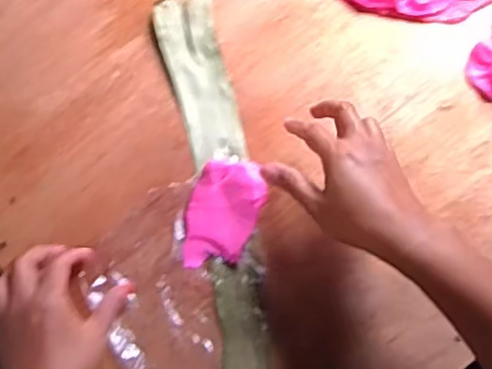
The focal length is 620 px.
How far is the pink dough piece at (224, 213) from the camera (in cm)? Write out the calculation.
Endpoints: (240, 160), (196, 268)
Actual size ~ 10.3 cm
Apparent size = sqrt((240 - 196)**2 + (268 - 160)**2) = 117 px
Depth = focal length * actual size / apparent size = 620 * 10.3 / 117 = 54.6 cm
